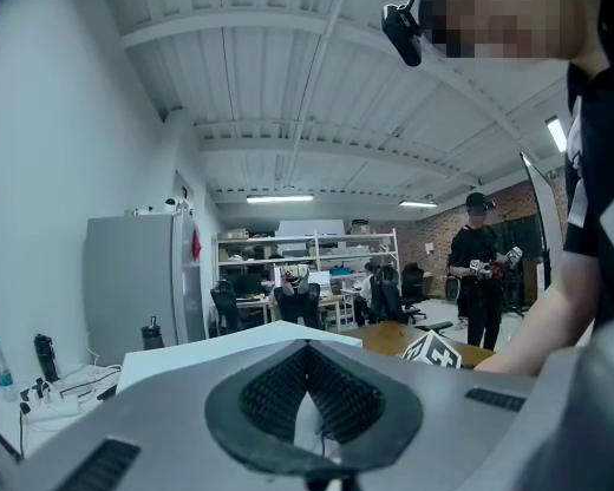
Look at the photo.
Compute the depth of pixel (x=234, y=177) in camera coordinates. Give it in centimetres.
Maybe 301.8 centimetres.

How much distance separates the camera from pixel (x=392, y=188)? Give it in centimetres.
It's 383.0 centimetres away.

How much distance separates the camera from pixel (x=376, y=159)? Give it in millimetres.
It's 2456 millimetres away.

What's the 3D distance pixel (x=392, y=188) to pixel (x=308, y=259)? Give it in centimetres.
approx 253.3 centimetres

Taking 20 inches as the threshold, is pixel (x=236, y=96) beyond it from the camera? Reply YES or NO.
YES

